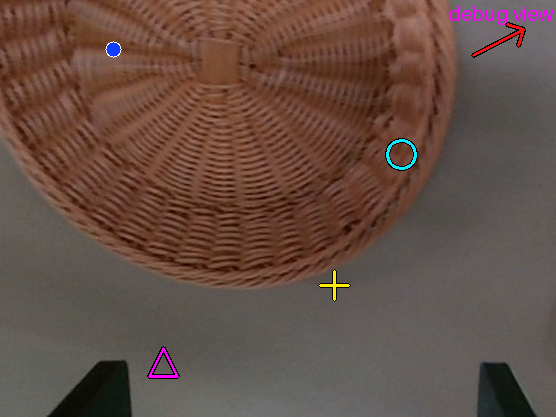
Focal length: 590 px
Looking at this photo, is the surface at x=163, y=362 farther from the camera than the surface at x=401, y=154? yes
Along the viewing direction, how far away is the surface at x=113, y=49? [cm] 40.8
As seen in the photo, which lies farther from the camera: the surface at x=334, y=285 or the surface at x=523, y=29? surface at x=334, y=285
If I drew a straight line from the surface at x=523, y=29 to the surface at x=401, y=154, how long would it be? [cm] 11.1
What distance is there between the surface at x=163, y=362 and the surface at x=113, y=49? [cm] 26.5
